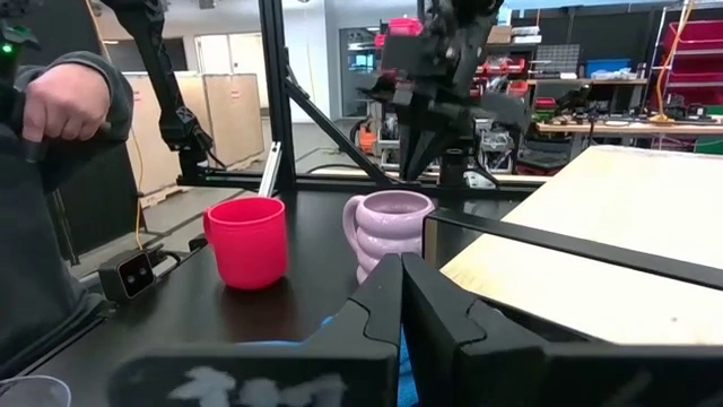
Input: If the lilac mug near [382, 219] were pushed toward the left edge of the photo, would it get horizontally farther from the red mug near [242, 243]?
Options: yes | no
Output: no
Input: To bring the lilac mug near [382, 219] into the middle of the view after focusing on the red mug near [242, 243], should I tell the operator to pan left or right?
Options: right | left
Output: right
